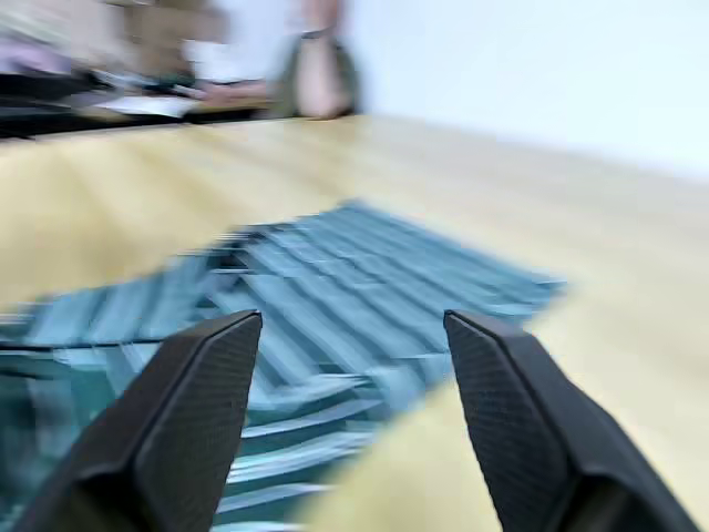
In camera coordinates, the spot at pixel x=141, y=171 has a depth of 54 centimeters.
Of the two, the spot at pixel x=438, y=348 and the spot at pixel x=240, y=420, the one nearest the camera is the spot at pixel x=240, y=420.
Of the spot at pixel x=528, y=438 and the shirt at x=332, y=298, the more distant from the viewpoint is the shirt at x=332, y=298.
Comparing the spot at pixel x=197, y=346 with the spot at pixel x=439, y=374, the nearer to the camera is the spot at pixel x=197, y=346.
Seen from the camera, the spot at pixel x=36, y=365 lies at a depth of 20 centimeters.
